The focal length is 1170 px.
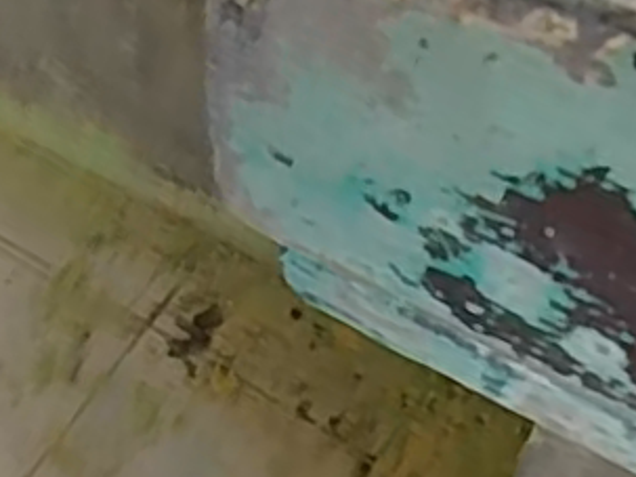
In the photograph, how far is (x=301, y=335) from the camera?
114.4cm

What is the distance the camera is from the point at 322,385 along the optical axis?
1.113 m

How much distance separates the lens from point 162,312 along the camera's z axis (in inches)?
46.05

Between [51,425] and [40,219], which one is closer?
[51,425]

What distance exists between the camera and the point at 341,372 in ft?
3.658

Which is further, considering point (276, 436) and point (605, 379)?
point (276, 436)

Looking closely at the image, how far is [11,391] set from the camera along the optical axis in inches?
43.65

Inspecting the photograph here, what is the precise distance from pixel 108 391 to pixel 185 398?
75 mm

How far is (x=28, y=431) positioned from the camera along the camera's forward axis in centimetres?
108.9

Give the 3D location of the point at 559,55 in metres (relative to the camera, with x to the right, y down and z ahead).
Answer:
(0.024, -0.018, 0.120)

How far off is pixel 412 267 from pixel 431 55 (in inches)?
1.64

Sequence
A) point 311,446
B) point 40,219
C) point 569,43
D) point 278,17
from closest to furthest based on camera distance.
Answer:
point 569,43 → point 278,17 → point 311,446 → point 40,219

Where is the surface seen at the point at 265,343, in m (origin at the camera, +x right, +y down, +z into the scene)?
(-0.052, 0.102, 1.146)

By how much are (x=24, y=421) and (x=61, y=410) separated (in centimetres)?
3.6

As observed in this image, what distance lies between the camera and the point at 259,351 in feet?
3.746

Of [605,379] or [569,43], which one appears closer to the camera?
[569,43]

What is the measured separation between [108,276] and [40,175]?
0.145 metres

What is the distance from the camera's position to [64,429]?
3.589ft

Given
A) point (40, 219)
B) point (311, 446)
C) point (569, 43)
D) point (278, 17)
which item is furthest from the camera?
point (40, 219)

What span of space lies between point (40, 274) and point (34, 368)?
0.371 ft

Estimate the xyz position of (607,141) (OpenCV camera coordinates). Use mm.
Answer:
(31, -10, 126)

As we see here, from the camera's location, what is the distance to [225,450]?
1088 mm

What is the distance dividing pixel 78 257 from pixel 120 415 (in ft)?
0.619
